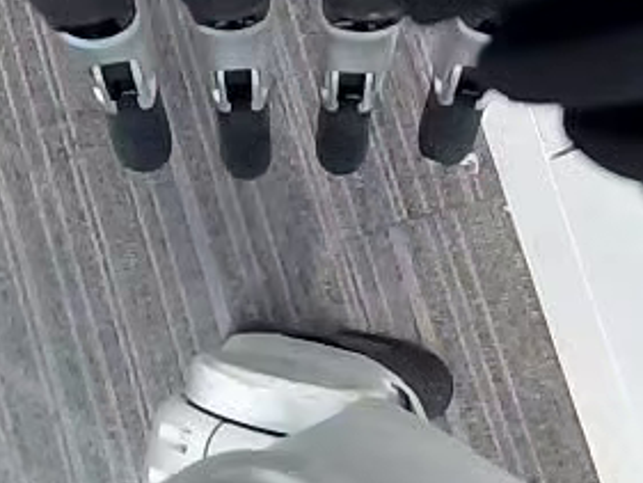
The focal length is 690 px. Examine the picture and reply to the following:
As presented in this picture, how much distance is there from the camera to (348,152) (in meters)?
0.204

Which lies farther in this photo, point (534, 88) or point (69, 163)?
point (69, 163)

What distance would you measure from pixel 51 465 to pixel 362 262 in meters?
0.312

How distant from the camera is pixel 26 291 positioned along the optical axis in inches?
23.85

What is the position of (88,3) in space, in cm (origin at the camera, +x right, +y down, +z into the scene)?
(-3.3, -3.4, 9.5)

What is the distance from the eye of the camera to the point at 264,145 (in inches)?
7.67

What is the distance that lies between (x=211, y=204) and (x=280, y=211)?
0.203 feet

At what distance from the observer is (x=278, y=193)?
62.3 cm

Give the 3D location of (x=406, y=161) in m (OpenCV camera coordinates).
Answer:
(0.078, -0.074, 0.627)

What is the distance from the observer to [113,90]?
0.471 ft

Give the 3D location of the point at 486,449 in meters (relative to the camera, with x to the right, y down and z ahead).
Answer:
(0.142, 0.177, 0.626)

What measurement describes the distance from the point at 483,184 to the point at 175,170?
0.279 m

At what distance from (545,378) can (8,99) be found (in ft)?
1.755

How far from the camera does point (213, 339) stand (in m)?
0.619

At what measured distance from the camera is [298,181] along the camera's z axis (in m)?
0.624

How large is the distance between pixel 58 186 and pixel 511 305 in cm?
41.4

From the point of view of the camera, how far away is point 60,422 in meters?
0.604

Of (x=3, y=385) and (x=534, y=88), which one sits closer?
(x=534, y=88)

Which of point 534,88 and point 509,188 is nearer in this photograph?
point 534,88

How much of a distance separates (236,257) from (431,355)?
192 millimetres

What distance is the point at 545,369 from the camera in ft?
2.050
